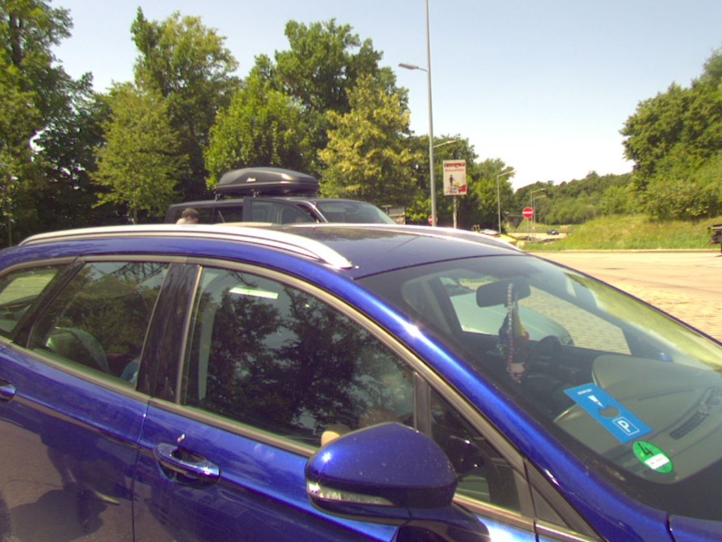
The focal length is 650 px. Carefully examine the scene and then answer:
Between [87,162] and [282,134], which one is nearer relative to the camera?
[282,134]

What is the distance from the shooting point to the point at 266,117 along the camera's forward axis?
3474 cm

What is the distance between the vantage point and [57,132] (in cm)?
3723

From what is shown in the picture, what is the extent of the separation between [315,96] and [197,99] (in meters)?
26.0

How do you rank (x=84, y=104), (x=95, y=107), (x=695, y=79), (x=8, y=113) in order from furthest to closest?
(x=695, y=79) > (x=95, y=107) > (x=84, y=104) > (x=8, y=113)

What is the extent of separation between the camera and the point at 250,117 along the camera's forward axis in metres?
34.3

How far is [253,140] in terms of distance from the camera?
33774mm

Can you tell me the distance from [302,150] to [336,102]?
45267 mm

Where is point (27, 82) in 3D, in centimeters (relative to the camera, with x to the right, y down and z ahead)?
(-1828, -1000, 3412)

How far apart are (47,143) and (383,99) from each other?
2231 centimetres

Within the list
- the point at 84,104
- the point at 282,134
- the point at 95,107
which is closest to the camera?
the point at 282,134

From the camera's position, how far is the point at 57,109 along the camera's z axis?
3843 cm

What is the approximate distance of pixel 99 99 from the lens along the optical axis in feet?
153

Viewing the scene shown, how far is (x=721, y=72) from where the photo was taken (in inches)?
1946

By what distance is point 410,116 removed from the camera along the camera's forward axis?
24063 mm

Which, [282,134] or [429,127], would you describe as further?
[282,134]

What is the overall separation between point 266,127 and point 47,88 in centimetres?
1293

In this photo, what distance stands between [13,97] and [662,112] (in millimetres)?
42233

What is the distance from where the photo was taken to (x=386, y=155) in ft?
76.8

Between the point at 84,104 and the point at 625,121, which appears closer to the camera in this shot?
the point at 84,104

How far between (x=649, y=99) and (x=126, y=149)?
40032 millimetres

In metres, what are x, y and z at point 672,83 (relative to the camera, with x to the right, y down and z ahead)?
(23.09, -13.52, 48.19)

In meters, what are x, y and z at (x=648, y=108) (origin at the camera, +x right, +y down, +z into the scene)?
(20.64, -11.40, 46.82)
